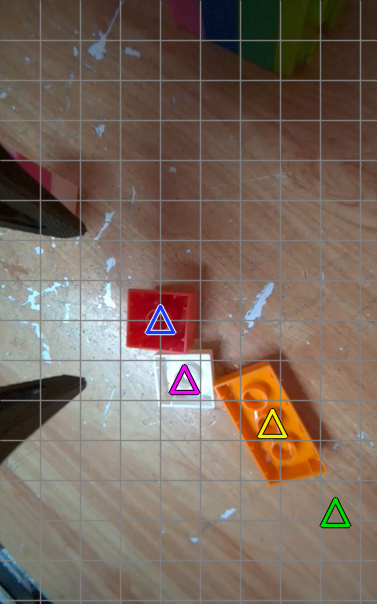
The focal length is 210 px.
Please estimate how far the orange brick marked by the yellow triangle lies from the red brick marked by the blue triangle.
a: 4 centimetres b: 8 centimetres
b
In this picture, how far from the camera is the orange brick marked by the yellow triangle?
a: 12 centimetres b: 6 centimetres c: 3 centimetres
a
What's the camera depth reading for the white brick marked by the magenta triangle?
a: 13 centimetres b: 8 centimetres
a
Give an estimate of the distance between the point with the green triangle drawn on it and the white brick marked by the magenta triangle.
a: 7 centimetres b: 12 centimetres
b
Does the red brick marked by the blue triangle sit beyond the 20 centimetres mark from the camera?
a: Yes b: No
b
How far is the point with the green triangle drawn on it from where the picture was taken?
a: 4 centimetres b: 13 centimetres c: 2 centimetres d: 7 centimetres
b
